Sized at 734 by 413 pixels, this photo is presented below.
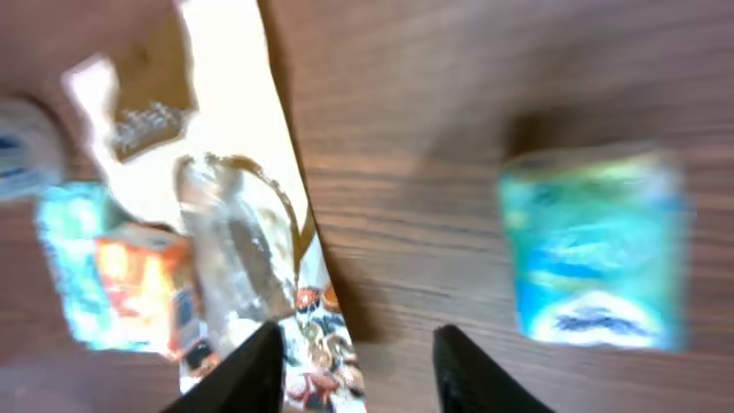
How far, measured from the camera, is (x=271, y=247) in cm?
19.5

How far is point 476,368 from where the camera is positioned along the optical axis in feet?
0.22

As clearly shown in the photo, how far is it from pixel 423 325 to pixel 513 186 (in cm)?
9.7

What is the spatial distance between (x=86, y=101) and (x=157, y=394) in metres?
0.27

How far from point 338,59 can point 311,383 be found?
0.17 meters

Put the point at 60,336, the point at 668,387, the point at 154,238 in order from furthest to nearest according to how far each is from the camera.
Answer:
the point at 60,336, the point at 154,238, the point at 668,387

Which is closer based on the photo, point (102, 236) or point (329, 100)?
point (329, 100)

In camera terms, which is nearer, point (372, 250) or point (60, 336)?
point (372, 250)

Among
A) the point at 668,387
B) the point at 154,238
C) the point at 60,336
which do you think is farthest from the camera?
the point at 60,336

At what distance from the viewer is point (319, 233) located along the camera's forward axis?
203mm

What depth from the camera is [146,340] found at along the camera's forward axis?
22.2cm

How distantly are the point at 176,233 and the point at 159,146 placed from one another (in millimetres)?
58

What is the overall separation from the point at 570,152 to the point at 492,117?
1.28 inches

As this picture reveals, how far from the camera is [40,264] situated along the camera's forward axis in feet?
1.10

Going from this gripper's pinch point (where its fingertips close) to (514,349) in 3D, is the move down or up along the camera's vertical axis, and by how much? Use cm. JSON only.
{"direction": "down", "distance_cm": 3.8}

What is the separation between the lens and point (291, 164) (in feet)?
0.61

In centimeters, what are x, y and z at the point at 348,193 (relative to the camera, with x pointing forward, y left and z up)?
(18.7, 0.8, 0.6)

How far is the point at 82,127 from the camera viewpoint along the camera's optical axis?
243 millimetres

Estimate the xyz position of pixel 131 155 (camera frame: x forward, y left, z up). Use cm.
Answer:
(19.8, 12.4, 2.6)

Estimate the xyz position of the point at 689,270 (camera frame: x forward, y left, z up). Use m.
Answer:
(0.143, -0.127, -0.025)

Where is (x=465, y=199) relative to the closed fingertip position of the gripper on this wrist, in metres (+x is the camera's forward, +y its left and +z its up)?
(0.071, -0.045, 0.037)

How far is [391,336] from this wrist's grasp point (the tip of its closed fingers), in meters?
0.12

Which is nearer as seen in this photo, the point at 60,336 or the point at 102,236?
the point at 102,236

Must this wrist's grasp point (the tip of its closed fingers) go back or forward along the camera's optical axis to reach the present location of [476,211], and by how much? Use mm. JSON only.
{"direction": "forward", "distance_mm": 72}

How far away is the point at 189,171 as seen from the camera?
0.607ft

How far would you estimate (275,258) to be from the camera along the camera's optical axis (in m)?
0.20

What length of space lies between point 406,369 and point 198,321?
0.13 m
